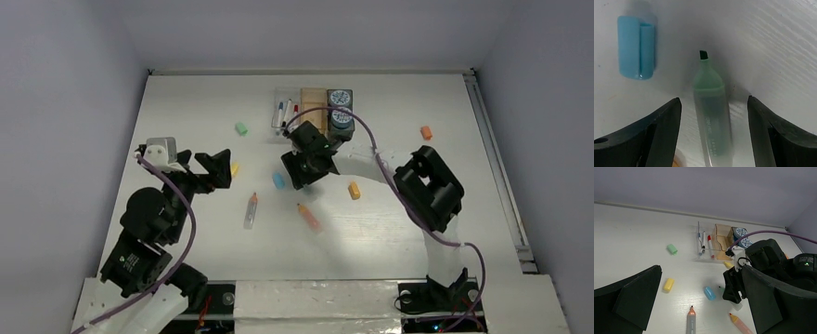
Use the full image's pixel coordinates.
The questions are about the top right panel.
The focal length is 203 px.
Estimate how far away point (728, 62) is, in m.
0.144
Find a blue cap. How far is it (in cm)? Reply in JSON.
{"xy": [637, 47], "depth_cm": 13.2}
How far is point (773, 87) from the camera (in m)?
0.148
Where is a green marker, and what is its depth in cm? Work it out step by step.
Location: (712, 125)
Opposite edges: (696, 114), (729, 109)
Size in the image = sqrt((729 - 696)^2 + (114 - 109)^2) = 33 px
Actual size: about 2.5 cm
Distance = focal length * actual size / size in the image = 203 * 2.5 / 33 = 15.4 cm
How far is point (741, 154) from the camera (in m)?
0.174
